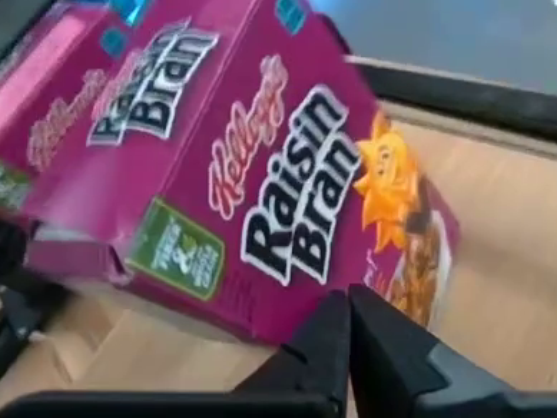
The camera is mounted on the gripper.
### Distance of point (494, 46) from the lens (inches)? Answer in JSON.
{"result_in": 60.8}

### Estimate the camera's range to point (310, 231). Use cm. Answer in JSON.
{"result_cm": 11.1}

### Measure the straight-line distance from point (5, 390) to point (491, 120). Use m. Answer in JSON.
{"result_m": 0.600}

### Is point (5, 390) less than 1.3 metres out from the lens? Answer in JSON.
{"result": true}

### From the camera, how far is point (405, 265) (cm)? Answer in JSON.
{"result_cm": 13.9}

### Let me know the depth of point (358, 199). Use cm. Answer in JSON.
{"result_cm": 12.2}

